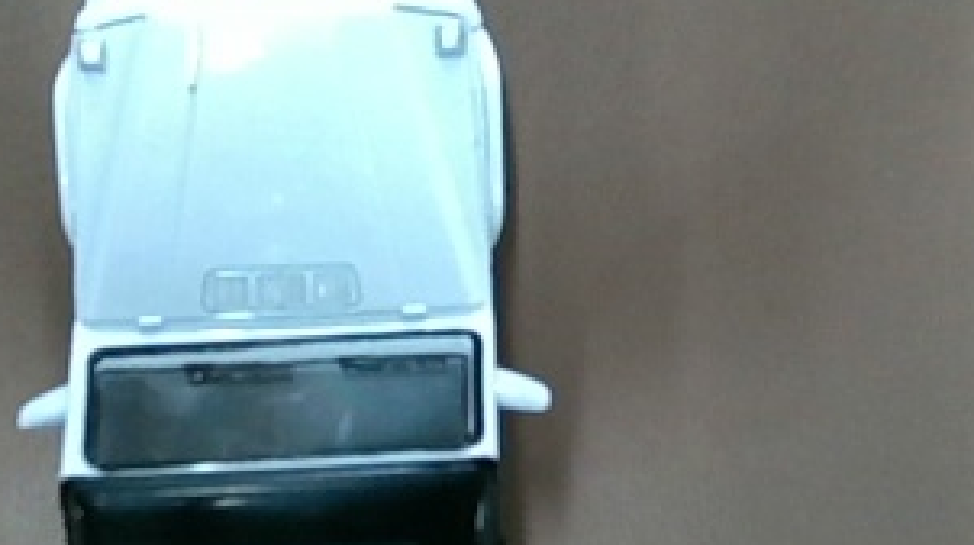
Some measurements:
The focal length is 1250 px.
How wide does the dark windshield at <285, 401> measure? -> It measures about 1.2 centimeters.
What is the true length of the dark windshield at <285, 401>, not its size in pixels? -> It comes to about 4.0 centimeters.
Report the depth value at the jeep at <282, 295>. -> That's 13.2 centimeters.
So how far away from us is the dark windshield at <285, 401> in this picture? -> The dark windshield at <285, 401> sits about 12.7 centimeters away.
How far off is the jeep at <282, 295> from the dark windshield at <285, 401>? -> Around 1.1 centimeters, point to point.
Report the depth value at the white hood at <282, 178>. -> Around 13.3 centimeters.
